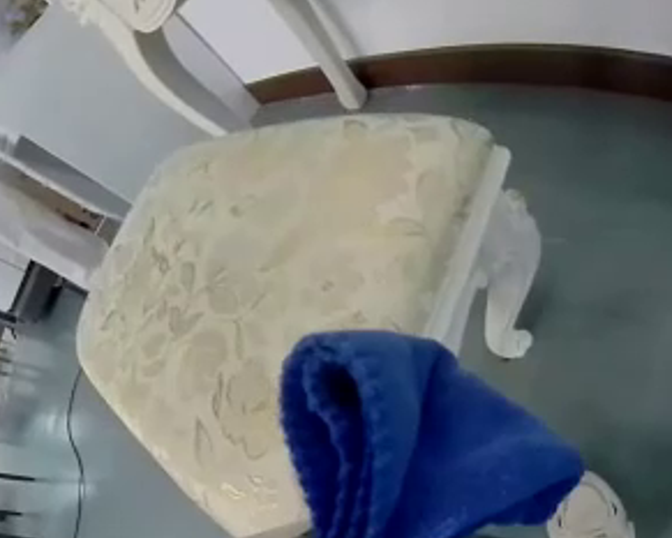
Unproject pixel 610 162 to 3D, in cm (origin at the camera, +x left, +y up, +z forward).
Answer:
(-48.9, 21.7, 53.4)

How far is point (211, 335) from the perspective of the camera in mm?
181

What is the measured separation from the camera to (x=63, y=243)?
3.314 ft

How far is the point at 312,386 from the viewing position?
0.284ft

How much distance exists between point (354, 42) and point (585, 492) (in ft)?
3.580

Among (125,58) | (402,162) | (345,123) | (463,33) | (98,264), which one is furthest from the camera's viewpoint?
(98,264)

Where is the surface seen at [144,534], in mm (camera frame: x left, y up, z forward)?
(578, -730, 747)

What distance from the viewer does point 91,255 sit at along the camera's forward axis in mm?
1090

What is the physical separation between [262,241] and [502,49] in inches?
31.28

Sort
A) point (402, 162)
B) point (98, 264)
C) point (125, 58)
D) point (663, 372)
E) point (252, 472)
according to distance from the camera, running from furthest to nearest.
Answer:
point (98, 264)
point (125, 58)
point (663, 372)
point (402, 162)
point (252, 472)

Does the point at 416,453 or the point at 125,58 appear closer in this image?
the point at 416,453

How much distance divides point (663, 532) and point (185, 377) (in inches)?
22.03

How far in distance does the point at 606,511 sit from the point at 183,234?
51.7 cm

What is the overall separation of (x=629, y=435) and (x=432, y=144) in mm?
457

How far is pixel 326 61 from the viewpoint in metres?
0.852

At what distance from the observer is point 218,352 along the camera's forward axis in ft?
0.569

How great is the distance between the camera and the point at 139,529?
0.764 m

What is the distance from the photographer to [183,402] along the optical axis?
6.78 inches

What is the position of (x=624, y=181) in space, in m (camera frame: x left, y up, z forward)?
(-0.495, 0.179, 0.504)

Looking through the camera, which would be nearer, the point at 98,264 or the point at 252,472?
the point at 252,472

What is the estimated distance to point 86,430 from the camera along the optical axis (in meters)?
1.123

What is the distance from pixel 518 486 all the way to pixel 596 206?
61.5 centimetres

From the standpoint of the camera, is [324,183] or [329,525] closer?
[329,525]
